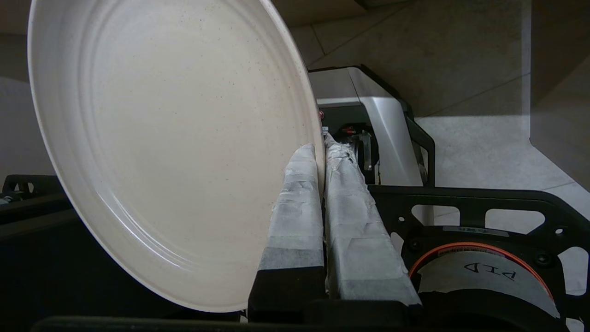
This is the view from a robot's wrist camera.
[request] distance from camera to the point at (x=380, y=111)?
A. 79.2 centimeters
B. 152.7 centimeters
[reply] A
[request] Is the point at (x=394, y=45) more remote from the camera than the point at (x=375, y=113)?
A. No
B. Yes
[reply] B
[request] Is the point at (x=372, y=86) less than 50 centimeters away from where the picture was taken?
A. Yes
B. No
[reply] B
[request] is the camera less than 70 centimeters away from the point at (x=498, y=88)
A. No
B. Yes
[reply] A
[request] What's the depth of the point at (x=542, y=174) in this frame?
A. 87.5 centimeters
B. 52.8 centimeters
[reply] A
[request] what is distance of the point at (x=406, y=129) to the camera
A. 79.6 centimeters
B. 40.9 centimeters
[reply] A
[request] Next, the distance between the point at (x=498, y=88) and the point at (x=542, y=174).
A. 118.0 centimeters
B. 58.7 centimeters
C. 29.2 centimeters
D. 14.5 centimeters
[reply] C
